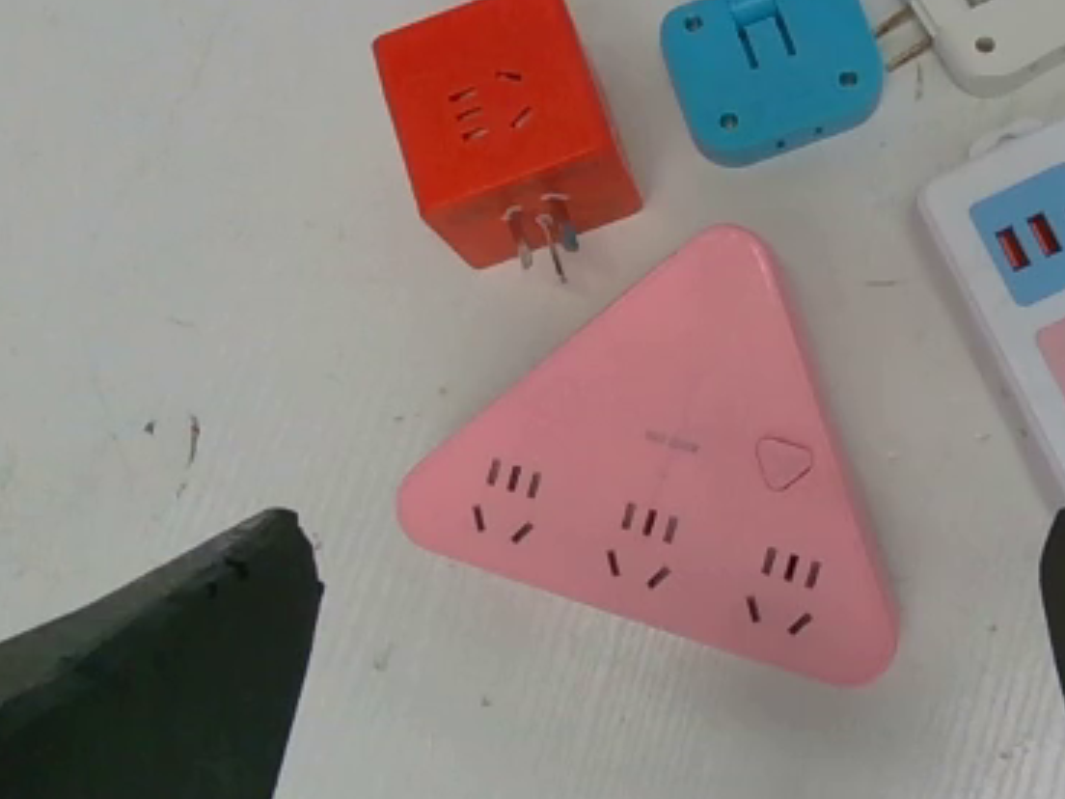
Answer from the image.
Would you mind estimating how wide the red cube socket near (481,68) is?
About 0.058 m
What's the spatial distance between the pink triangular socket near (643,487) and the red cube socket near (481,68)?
About 0.129 m
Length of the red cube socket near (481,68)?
About 0.089 m
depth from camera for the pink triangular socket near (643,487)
About 0.355 m
